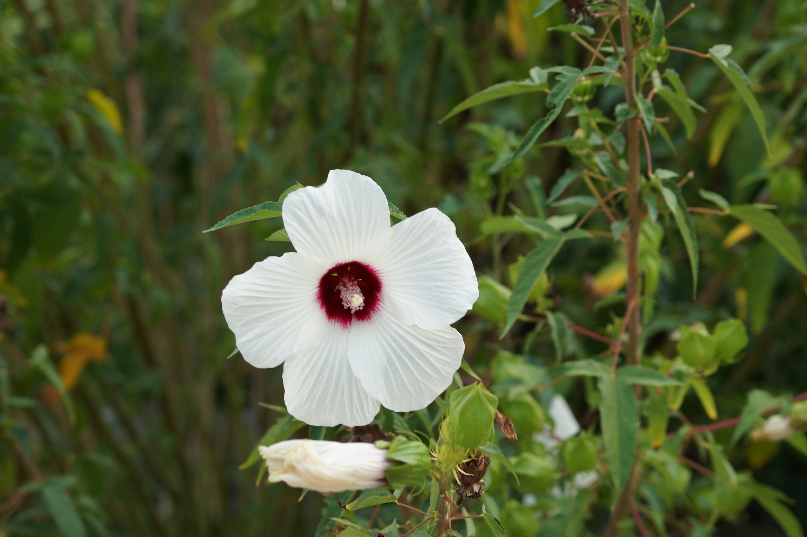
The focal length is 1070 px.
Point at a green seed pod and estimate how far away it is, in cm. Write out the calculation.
Position in the image: (471, 415)
Endpoints: (466, 447), (477, 382)
Size in pixels = √((477 − 466)² + (447 − 382)²) = 66 px
True size ≈ 2.9 cm
Distance from the camera = focal length × true size / size in pixels = 1070 × 2.9 / 66 = 47.0 cm
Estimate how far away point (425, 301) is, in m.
0.49
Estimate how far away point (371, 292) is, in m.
0.52
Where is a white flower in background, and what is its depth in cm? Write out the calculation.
Position in the image: (354, 303)
Endpoints: (296, 417), (429, 209)
Size in pixels = √((429 − 296)² + (417 − 209)²) = 247 px
True size ≈ 11.5 cm
Distance from the camera = focal length × true size / size in pixels = 1070 × 11.5 / 247 = 49.8 cm
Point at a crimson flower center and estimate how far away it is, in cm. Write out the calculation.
Position in the image: (349, 293)
Endpoints: (327, 315), (373, 268)
Size in pixels = √((373 − 327)² + (315 − 268)²) = 66 px
True size ≈ 3.2 cm
Distance from the camera = focal length × true size / size in pixels = 1070 × 3.2 / 66 = 51.9 cm
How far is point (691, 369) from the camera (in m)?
0.65
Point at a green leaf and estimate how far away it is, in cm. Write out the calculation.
Position in the image: (619, 428)
Endpoints: (616, 378), (618, 495)
Size in pixels = √((618 − 616)² + (495 − 378)²) = 117 px
True size ≈ 6.3 cm
Distance from the camera = focal length × true size / size in pixels = 1070 × 6.3 / 117 = 57.6 cm
